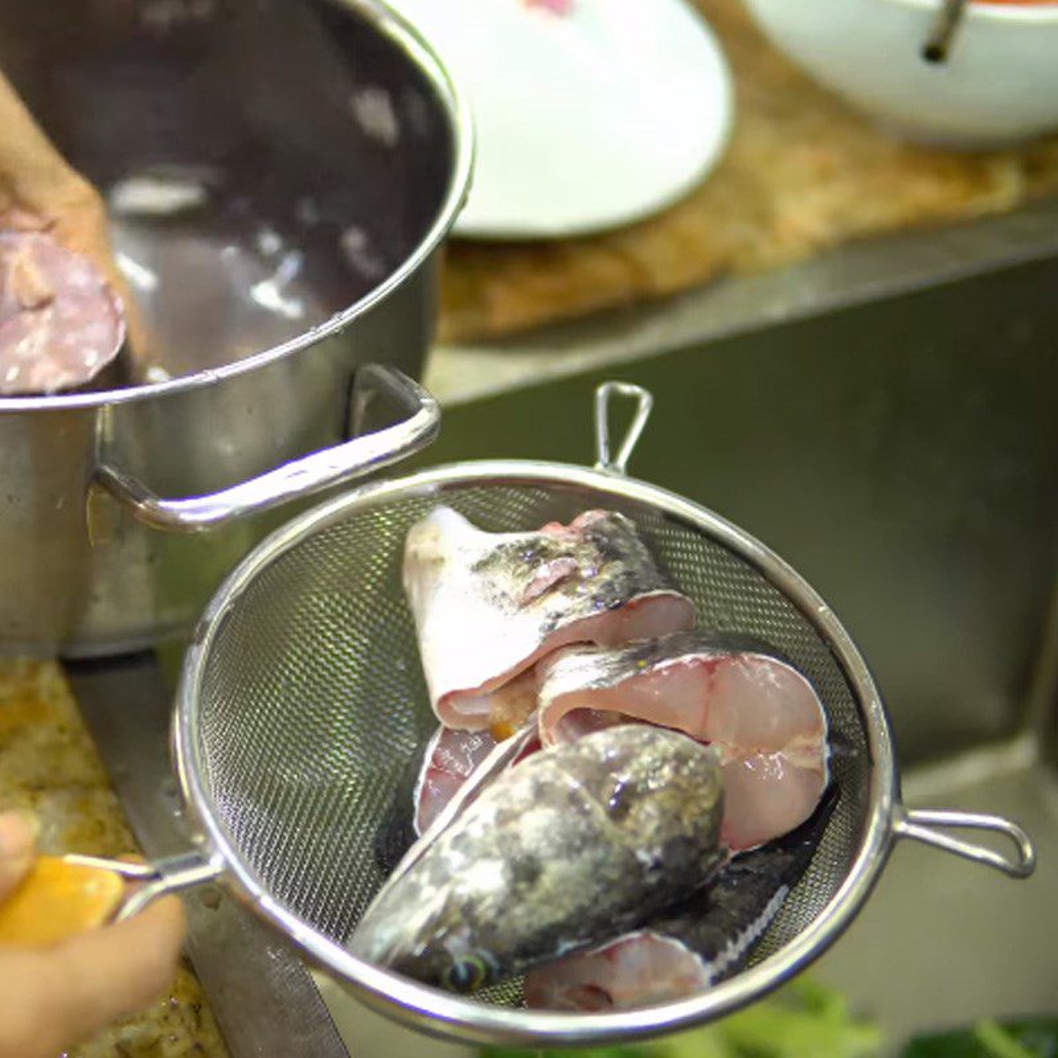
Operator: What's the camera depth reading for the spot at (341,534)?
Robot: 33.0 in
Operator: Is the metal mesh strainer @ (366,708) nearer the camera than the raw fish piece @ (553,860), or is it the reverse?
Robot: the raw fish piece
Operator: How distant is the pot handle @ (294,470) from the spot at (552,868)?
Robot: 5.7 in
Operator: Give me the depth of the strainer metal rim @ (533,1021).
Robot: 26.9 in
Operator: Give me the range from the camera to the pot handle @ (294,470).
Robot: 29.8 in
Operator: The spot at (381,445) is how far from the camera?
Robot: 30.2 in
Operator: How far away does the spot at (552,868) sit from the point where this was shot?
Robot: 27.7 in
